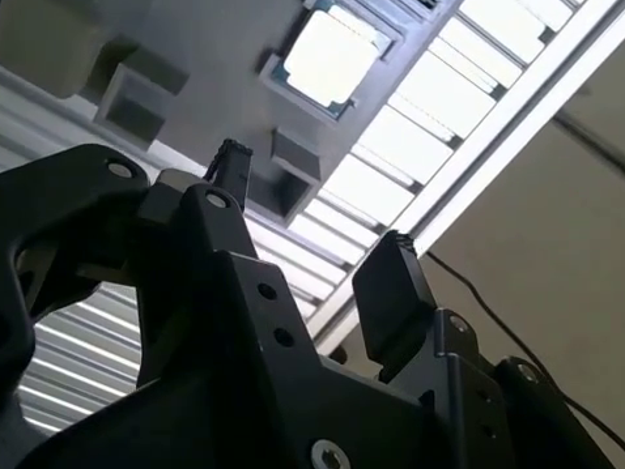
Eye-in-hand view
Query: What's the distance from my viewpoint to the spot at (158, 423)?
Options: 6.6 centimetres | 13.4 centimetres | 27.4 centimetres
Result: 6.6 centimetres
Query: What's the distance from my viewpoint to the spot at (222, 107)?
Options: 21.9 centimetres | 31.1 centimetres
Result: 31.1 centimetres
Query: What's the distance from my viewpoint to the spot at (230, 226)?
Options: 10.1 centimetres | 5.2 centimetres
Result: 10.1 centimetres
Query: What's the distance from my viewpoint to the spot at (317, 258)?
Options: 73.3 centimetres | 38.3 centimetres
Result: 38.3 centimetres
